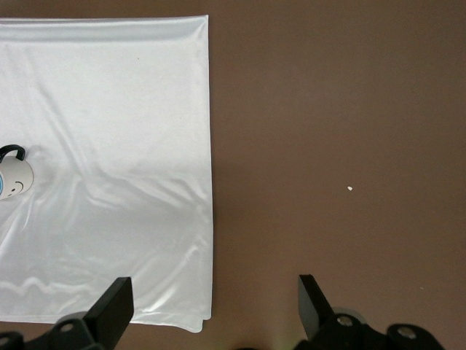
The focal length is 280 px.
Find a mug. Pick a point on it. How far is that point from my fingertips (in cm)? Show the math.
Where the fingertips would meet: pixel (216, 278), depth ≈ 16.4 cm
Mug: pixel (16, 175), depth ≈ 60.7 cm
Ahead = object depth - fingertip depth = 60.7 - 16.4 = 44.3 cm
Right of the fingertips ≈ -46.4 cm
Down from the fingertips ≈ -6.1 cm
Straight-line distance = sqrt(ahead^2 + right^2 + down^2) = sqrt(44.3^2 + (-46.4)^2 + (-6.1)^2) = 64.4 cm
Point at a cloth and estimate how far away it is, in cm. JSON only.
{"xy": [109, 146], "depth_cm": 62.3}
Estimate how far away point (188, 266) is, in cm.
67.0
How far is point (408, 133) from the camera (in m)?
0.588
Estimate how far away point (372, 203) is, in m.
0.621
